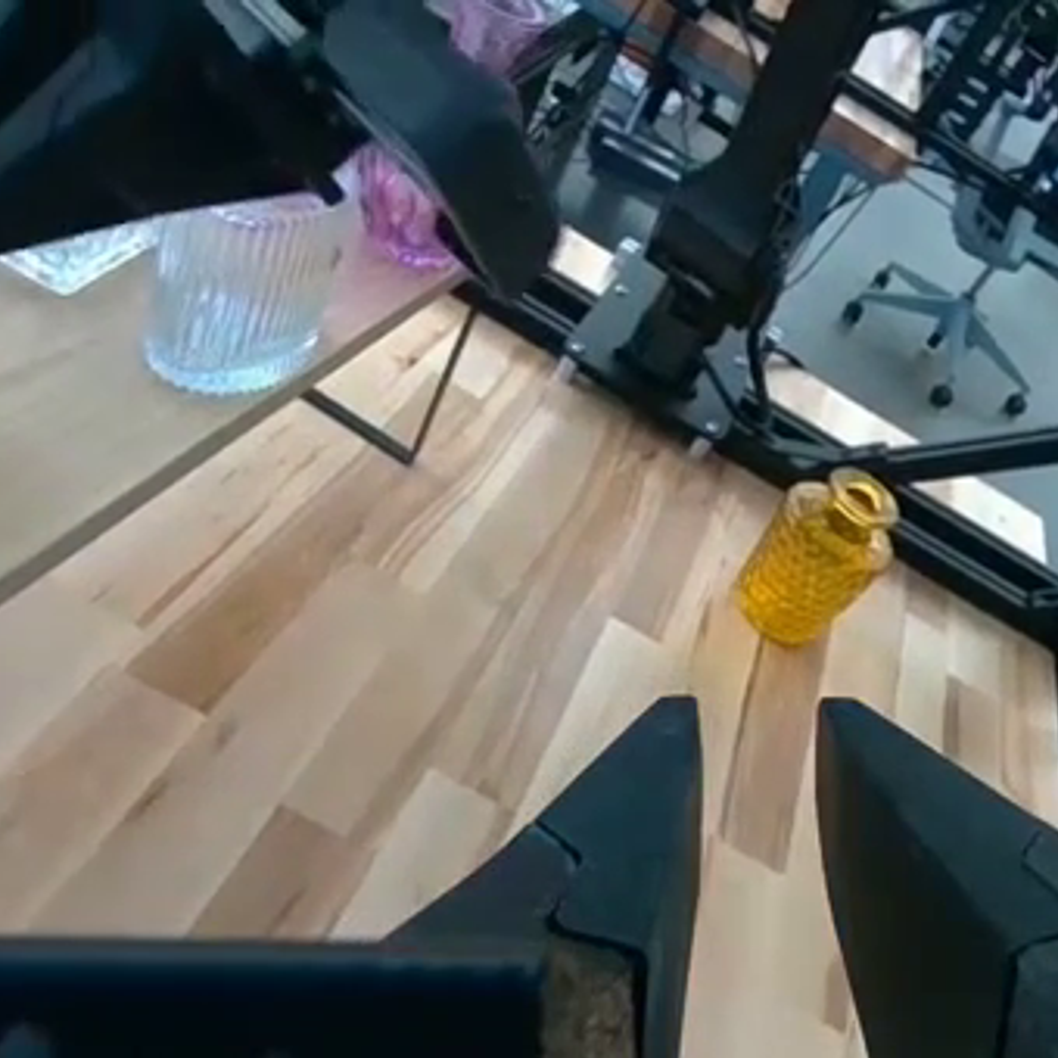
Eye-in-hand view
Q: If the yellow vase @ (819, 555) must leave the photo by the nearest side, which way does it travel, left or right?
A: right
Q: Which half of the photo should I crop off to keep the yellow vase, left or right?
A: left
